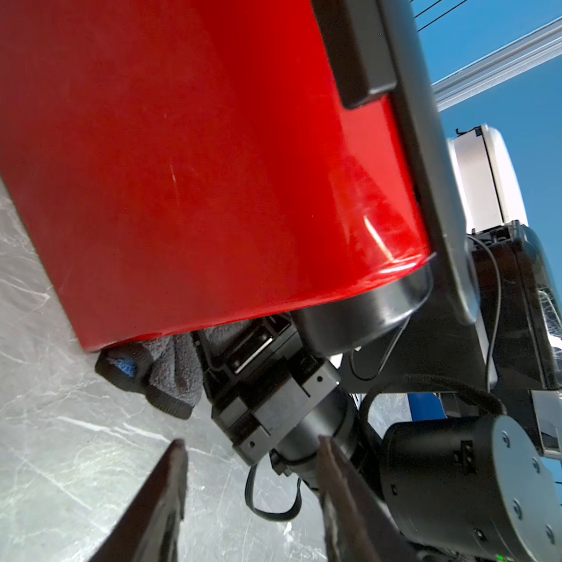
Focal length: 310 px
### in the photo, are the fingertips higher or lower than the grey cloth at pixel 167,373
lower

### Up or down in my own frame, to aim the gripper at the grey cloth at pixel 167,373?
down

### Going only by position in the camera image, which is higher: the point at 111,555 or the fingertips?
the fingertips

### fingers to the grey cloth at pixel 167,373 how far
9.4 cm

